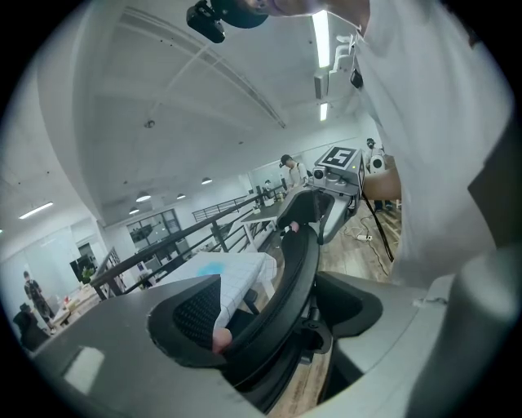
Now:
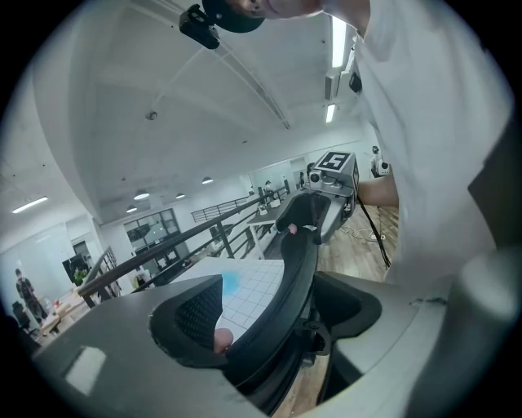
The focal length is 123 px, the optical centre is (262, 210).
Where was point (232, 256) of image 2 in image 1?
[228, 252]
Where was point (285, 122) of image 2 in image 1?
[281, 121]
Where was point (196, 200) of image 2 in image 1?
[196, 200]
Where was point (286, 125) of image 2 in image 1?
[282, 124]
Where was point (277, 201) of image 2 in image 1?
[272, 200]
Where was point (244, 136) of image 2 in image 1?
[240, 137]
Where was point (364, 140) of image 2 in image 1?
[361, 136]
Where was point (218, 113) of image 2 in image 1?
[213, 116]
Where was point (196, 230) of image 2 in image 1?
[195, 228]
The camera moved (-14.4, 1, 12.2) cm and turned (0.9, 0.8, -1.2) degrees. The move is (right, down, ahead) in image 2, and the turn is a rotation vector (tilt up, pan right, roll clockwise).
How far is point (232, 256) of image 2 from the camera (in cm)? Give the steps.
Match in image 1: (228, 252)
Lens distortion: small
Corrected for the turn = (228, 252) rotated by (-0.9, -0.8, 1.2) degrees = (225, 254)
Shift in x = 225 − 232 = -7 px, too small to triangulate
Estimated depth ≈ 157.9 cm
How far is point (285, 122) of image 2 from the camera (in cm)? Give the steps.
Match in image 1: (281, 121)
Lens distortion: too large to triangulate
Estimated depth ≈ 360.8 cm
